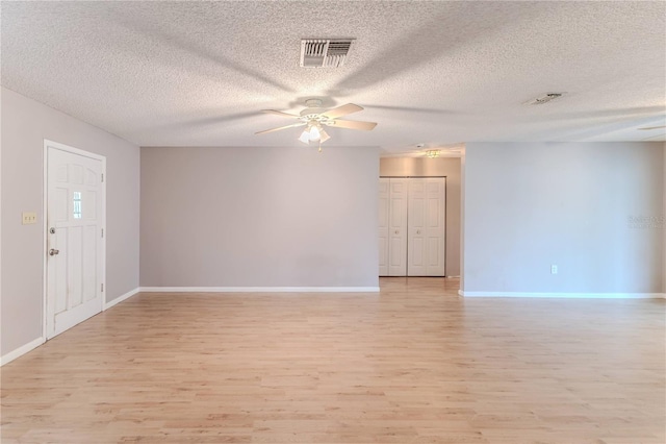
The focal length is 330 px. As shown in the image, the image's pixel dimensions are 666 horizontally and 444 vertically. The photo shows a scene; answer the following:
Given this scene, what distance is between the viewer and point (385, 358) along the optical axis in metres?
3.03

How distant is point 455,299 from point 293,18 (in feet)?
15.0

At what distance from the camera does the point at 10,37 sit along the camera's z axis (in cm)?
203

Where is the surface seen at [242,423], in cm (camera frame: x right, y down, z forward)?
(-56, 125, 208)

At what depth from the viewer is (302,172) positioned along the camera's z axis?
558 cm

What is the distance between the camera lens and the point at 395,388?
2.51 m

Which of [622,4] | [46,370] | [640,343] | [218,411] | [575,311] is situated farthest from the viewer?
[575,311]

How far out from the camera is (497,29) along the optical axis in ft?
6.40

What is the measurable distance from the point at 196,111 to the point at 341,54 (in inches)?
78.7

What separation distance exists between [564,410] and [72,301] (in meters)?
4.85

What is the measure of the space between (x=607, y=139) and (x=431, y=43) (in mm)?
4520

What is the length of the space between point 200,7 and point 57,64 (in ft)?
4.75

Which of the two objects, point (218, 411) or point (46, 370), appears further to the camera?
point (46, 370)

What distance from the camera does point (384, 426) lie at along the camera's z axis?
206 centimetres

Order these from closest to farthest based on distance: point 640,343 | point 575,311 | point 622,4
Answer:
point 622,4 → point 640,343 → point 575,311

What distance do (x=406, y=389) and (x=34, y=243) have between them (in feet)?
12.0

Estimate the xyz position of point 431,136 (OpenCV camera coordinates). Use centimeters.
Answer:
(142, -124, 482)

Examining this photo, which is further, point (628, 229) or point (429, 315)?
point (628, 229)

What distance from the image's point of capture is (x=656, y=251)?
17.2 feet

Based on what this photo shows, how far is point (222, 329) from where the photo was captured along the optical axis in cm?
375

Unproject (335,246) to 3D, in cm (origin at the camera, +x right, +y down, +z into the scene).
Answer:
(4, 41, 561)

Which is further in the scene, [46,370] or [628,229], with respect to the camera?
[628,229]

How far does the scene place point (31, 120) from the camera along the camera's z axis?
3.16 meters
